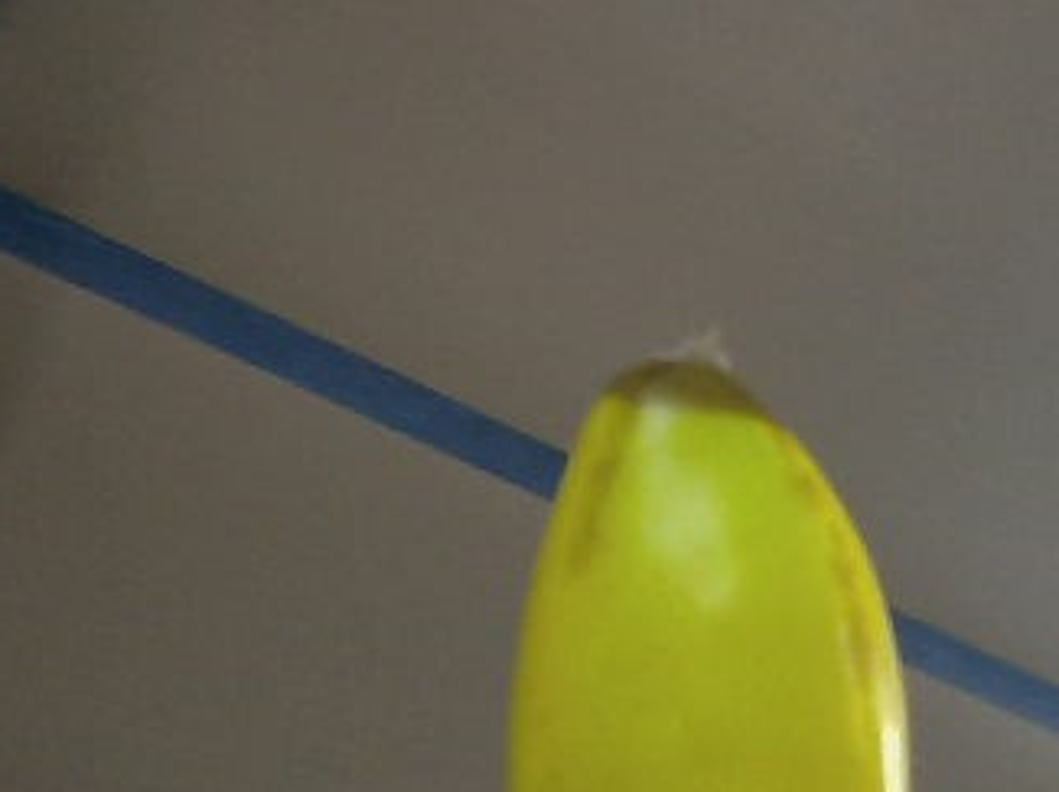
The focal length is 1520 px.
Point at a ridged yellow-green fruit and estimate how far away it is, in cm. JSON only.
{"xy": [708, 734], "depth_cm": 14.6}
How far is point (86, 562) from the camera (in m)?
0.261
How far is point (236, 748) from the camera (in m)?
0.271
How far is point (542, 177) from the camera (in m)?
0.302
